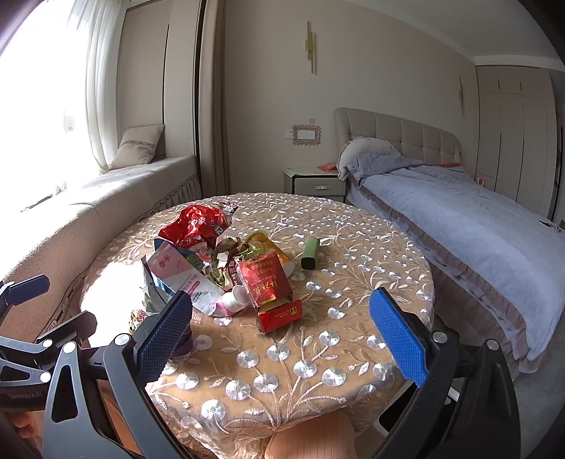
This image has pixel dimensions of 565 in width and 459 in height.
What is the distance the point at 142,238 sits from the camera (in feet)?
1.546

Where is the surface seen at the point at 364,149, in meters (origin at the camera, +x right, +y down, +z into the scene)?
(0.681, -0.666, 1.669)

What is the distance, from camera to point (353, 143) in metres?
1.721

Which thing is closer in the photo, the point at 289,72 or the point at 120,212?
the point at 120,212

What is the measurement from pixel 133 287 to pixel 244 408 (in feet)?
0.900

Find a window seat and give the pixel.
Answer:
(102, 190)

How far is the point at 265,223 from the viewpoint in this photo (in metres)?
0.558

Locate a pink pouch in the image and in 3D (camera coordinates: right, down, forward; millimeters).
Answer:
(177, 271), at (-146, 58, 280)

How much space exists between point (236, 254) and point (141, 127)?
1.629 meters

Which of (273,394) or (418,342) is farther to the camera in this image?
(273,394)

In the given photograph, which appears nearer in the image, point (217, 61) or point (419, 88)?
point (217, 61)

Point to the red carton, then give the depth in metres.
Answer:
(267, 283), 0.247 metres

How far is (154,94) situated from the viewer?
49.59 inches

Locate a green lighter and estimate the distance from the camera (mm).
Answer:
[311,253], 374 mm

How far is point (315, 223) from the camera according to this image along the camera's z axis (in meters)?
0.556

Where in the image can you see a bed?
(461,219)

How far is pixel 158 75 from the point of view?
47.15 inches

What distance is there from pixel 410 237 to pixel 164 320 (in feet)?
3.963

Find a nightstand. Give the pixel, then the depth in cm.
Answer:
[314,183], 172.4 cm

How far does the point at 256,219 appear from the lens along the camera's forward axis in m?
0.581

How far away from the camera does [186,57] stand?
114.7 cm

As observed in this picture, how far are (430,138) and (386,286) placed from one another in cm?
259.4

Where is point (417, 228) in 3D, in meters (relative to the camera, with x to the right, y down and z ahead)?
(0.703, -0.005, 0.994)
